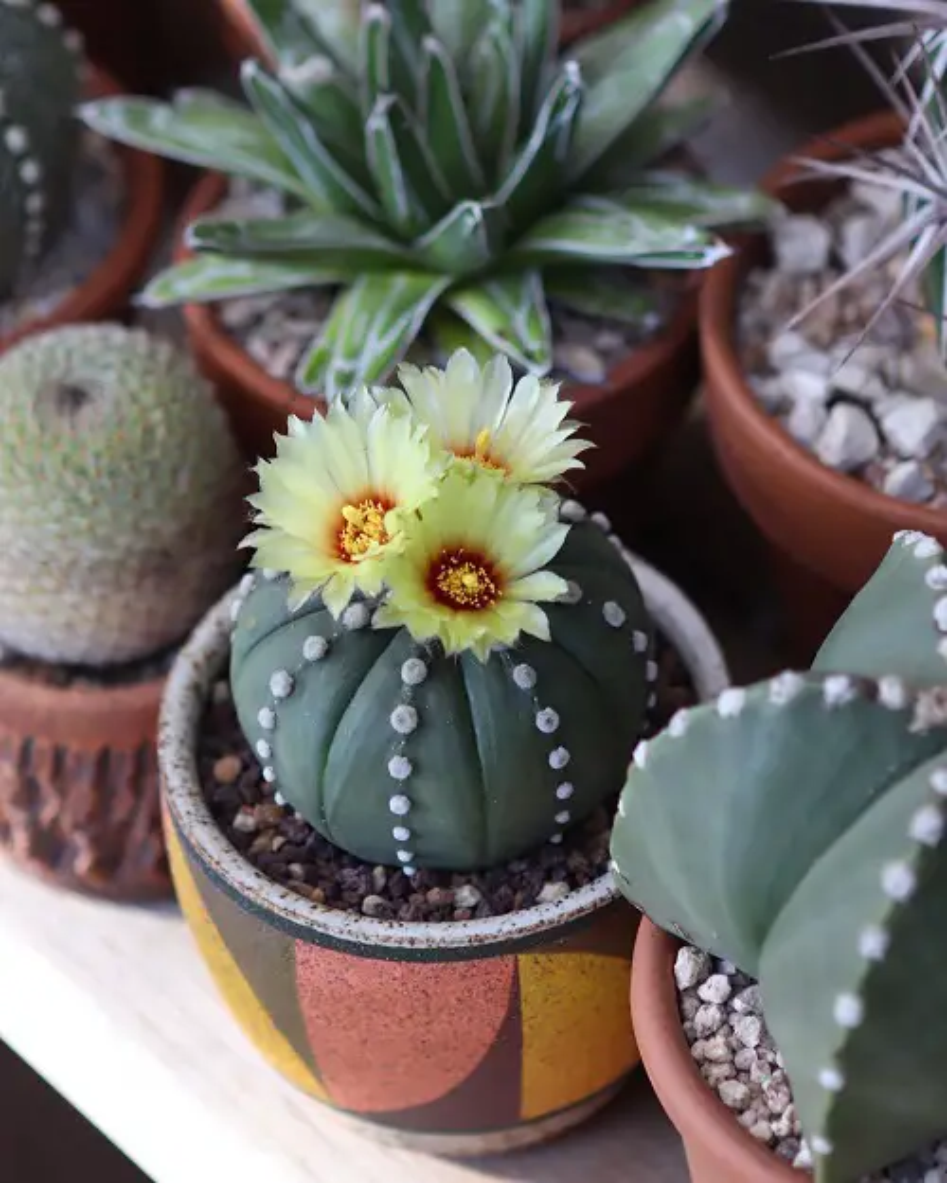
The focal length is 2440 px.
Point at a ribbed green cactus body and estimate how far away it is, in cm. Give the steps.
Location: (447, 720)
Edge pixels: (250, 739), (644, 697)
Apparent size = √((644 - 250)² + (739 - 697)²) = 396 px
Physical size ≈ 7.8 cm
Depth = focal length × physical size / apparent size = 2440 × 7.8 / 396 = 48.1 cm
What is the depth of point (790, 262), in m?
0.623
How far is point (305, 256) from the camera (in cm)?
59.7
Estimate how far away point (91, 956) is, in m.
0.603
